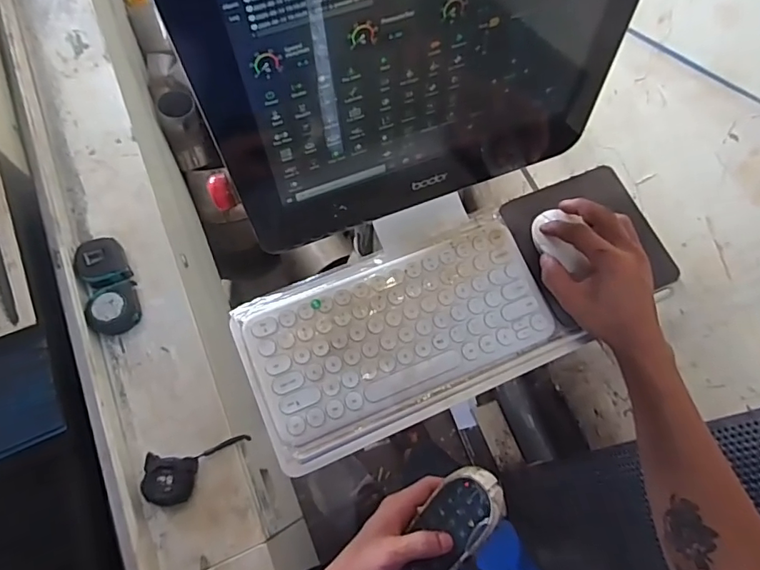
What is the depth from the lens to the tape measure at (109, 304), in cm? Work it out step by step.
Edge pixels: (84, 310), (141, 310)
True span across the view ≈ 9.1 cm
Apparent span = 141 - 84 = 57 px
Focal length ≈ 520 px
Distance = focal length · true span / apparent span = 520 · 9.1 / 57 = 83.0 cm
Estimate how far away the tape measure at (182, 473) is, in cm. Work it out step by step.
Edge pixels: (144, 460), (251, 439)
True span across the view ≈ 15.4 cm
Apparent span = √((251 - 144)² + (460 - 439)²) = 109 px
Distance = focal length · true span / apparent span = 520 · 15.4 / 109 = 73.5 cm
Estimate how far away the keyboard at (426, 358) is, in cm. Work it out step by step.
Edge pixels: (254, 398), (530, 273)
True span across the view ≈ 29.5 cm
Apparent span = √((530 - 254)² + (398 - 273)²) = 303 px
Distance = focal length · true span / apparent span = 520 · 29.5 / 303 = 50.6 cm
